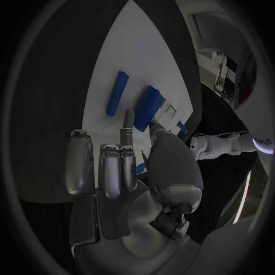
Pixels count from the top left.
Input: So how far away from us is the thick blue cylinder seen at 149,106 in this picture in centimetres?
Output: 11.8 centimeters
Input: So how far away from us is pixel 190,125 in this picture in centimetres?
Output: 39.6 centimeters
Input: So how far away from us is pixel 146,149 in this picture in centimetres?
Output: 25.7 centimeters
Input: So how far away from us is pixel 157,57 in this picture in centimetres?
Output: 9.5 centimeters
